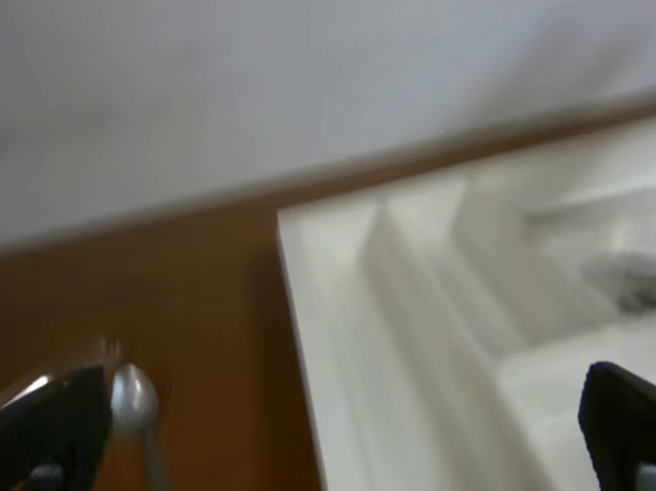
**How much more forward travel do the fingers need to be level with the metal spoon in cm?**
The axial distance from the jaws to the metal spoon is 16.4 centimetres.

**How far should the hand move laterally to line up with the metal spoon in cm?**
Centering the tool tip on the metal spoon calls for a sideways translation of 13.8 centimetres left.

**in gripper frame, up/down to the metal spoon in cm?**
In the gripper's frame, the metal spoon's up/down displacement from the approach line is 17.3 centimetres down.

